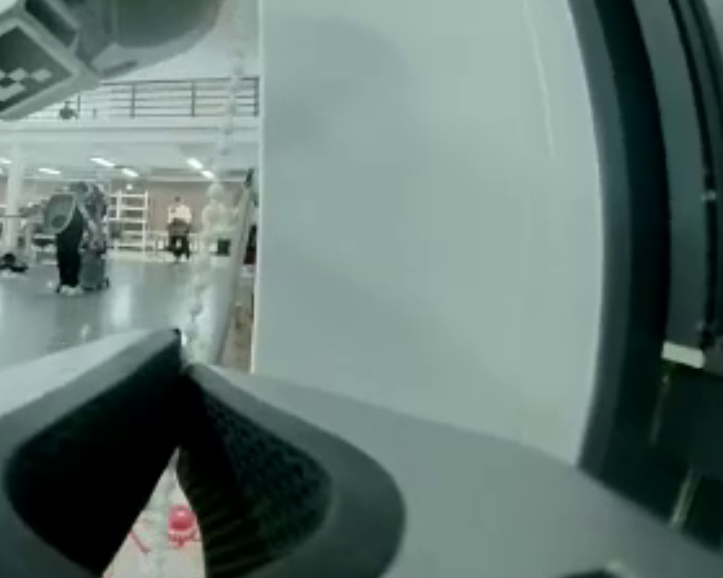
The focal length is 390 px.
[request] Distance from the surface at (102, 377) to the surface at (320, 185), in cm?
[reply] approximately 19 cm
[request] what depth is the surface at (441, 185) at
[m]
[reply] approximately 0.27 m
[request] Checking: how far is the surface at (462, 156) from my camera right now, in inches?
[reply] approximately 11 in
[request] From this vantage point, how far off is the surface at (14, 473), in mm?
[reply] approximately 50 mm
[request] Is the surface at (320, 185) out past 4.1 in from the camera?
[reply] yes
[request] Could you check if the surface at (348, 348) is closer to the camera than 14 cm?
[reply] no
